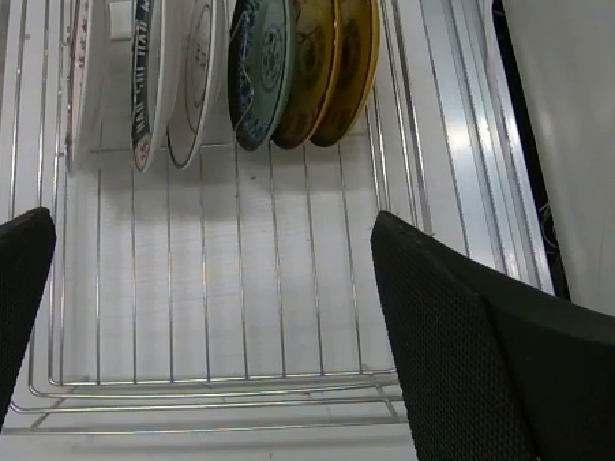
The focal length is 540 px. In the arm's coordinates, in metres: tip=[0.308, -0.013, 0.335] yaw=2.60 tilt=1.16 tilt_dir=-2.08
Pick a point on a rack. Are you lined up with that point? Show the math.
Rack: pixel (210, 304)
Spot straight below the gripper: (258, 282)
Offset right in the picture: about -0.043 m
Offset up in the picture: about -0.019 m
Picture right, in the arm's axes = (cos(yaw), sin(yaw)) = (cos(2.60), sin(2.60)) = (-0.857, 0.516)
Picture up, in the arm's axes = (-sin(yaw), cos(yaw)) = (-0.516, -0.857)
Move = offset right * picture right + offset up * picture up = -0.043 * (-0.857, 0.516) + (-0.019) * (-0.516, -0.857) = (0.047, -0.006) m
New position = tip + move = (0.308, -0.013) + (0.047, -0.006) = (0.355, -0.019) m
Distance to move = sqrt(0.047^2 + (-0.006)^2) = 0.047 m
Lined up (within 0.02 m)? 0.047 >= 0.02, so no
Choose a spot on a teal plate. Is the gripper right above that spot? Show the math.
Teal plate: pixel (262, 40)
Spot straight below the gripper: (258, 282)
Offset right in the picture: about 0.008 m
Offset up in the picture: about 0.169 m
Picture right, in the arm's axes = (cos(yaw), sin(yaw)) = (cos(2.60), sin(2.60)) = (-0.857, 0.516)
Picture up, in the arm's axes = (-sin(yaw), cos(yaw)) = (-0.516, -0.857)
Move = offset right * picture right + offset up * picture up = 0.008 * (-0.857, 0.516) + 0.169 * (-0.516, -0.857) = (-0.094, -0.141) m
New position = tip + move = (0.308, -0.013) + (-0.094, -0.141) = (0.214, -0.154) m
Distance to move = sqrt((-0.094)^2 + (-0.141)^2) = 0.169 m
Lined up (within 0.02 m)? 0.169 >= 0.02, so no
